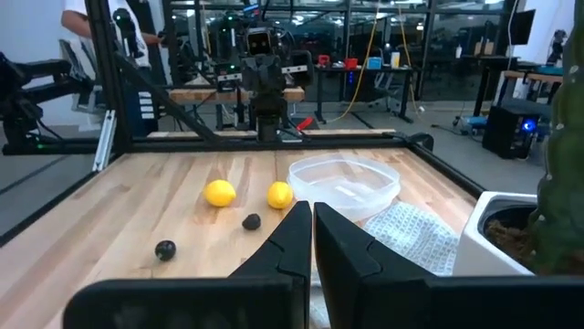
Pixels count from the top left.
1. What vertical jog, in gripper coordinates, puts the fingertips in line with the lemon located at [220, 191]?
down: 154 mm
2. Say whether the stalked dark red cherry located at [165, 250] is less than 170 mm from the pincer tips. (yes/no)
no
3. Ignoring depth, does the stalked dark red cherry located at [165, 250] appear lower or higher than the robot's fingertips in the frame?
lower
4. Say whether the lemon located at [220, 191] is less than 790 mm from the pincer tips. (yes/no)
yes
